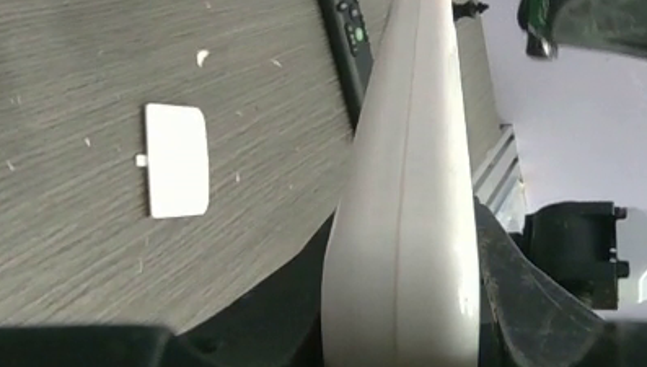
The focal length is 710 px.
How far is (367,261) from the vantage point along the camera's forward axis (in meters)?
0.07

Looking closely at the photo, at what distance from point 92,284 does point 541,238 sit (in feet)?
1.19

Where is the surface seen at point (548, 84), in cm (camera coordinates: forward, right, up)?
(81.3, 27.0, 11.9)

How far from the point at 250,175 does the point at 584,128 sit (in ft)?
1.85

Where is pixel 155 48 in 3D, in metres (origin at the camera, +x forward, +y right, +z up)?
(0.319, -0.073, 0.060)

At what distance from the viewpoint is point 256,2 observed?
0.39 m

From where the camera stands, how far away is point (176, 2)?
1.093 feet

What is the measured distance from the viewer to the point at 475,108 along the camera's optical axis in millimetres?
740

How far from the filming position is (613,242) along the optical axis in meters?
0.51

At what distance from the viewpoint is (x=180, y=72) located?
0.33m

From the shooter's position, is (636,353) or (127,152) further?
(127,152)

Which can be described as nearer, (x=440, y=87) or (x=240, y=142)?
(x=440, y=87)

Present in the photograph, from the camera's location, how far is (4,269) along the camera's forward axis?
0.25 meters

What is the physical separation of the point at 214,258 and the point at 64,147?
0.10 meters

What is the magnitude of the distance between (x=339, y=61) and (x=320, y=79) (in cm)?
2.3

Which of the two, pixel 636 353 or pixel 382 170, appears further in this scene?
pixel 382 170

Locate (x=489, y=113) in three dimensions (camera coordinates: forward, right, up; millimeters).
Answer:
(791, 192, 81)

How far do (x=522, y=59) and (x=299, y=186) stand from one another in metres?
0.49

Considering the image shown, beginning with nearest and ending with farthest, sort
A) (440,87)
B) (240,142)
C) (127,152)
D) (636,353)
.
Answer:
(636,353)
(440,87)
(127,152)
(240,142)

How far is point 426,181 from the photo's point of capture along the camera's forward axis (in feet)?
0.27

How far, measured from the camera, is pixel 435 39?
0.13 metres

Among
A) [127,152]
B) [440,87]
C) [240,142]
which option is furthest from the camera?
[240,142]
